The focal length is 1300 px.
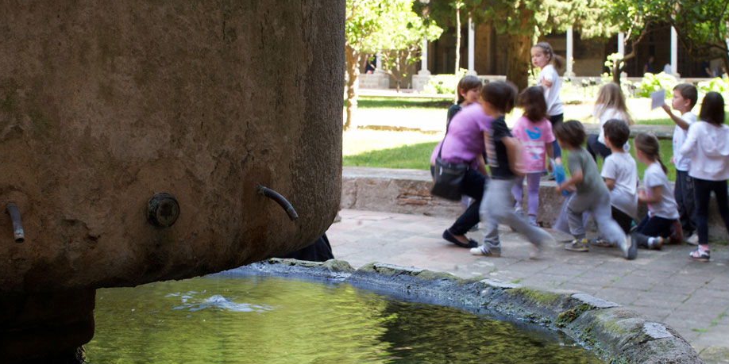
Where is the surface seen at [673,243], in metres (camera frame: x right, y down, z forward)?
(2.23, 0.45, 9.54)

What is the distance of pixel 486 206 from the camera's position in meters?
8.72

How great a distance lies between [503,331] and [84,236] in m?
1.92

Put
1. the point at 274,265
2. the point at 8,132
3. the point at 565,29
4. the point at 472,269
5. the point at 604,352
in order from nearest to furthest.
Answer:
1. the point at 8,132
2. the point at 604,352
3. the point at 274,265
4. the point at 472,269
5. the point at 565,29

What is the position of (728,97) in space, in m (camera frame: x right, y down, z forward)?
(7.72, -1.77, 28.25)

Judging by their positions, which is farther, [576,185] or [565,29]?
[565,29]

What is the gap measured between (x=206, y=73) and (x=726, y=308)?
5.14m

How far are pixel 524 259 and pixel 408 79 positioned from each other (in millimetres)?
29969

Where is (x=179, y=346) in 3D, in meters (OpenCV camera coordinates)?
(-0.59, 0.53, 4.12)

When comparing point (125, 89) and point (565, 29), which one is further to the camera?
point (565, 29)

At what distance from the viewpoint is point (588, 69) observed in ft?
127

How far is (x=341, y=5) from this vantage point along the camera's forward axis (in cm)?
316

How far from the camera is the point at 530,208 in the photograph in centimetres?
988

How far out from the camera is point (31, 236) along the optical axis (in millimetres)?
2445

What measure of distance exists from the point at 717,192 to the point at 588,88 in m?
25.7

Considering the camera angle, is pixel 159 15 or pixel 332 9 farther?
pixel 332 9

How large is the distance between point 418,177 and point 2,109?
882 cm

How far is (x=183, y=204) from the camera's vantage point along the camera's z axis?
104 inches

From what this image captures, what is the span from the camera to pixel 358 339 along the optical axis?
4152 millimetres

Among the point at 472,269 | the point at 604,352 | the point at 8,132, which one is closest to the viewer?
the point at 8,132

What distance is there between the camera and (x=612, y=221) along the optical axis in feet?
30.3

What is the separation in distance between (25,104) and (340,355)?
178cm

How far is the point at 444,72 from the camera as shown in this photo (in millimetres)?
41349
